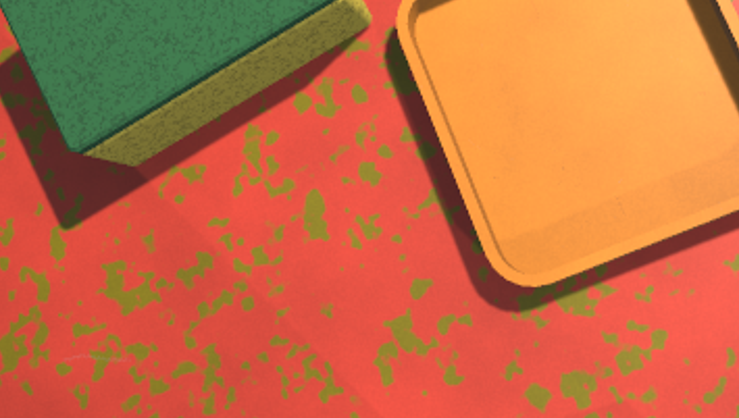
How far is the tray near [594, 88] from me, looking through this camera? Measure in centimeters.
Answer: 32.1 centimeters
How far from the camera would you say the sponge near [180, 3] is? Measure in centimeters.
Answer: 30.9 centimeters
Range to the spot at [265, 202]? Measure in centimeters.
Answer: 34.3 centimeters
